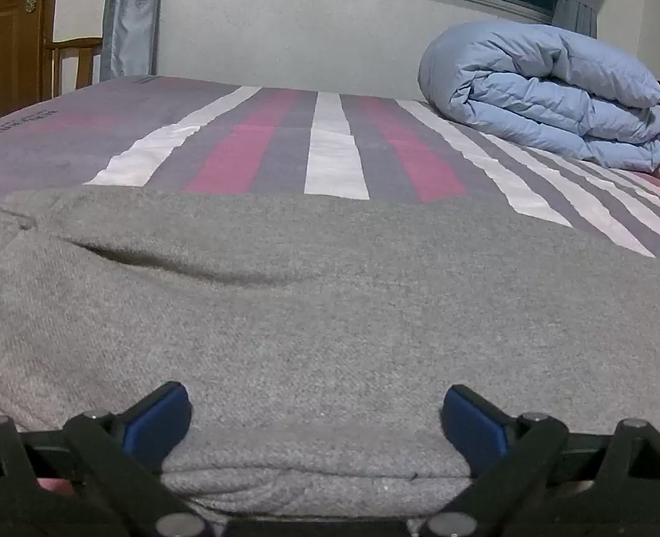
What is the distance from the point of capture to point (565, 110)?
2.606ft

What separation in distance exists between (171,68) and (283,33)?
0.426 m

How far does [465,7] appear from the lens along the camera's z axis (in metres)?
1.510

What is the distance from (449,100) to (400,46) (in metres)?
0.886

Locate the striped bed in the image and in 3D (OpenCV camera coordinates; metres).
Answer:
(266, 142), at (-0.072, -0.144, 0.511)

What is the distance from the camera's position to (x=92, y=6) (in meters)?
1.316

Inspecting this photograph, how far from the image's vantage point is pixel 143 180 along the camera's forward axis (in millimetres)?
368

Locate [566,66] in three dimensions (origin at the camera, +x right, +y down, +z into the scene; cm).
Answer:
(47.0, -40.4, 76.3)

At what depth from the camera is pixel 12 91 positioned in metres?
1.393

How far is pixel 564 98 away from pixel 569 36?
13.4 cm

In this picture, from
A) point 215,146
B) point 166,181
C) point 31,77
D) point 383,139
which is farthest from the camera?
point 31,77

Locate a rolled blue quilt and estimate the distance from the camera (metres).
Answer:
(545, 106), 0.794 metres

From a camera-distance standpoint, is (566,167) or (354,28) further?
(354,28)

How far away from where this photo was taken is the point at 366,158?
0.482m

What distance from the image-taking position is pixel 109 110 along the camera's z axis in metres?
0.646

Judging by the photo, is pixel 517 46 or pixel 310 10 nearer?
pixel 517 46

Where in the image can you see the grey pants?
[303,297]

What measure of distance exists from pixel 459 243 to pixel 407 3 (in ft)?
5.149

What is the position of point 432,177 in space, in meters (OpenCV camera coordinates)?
(0.103, -0.091, 0.448)

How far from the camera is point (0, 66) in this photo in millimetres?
1338
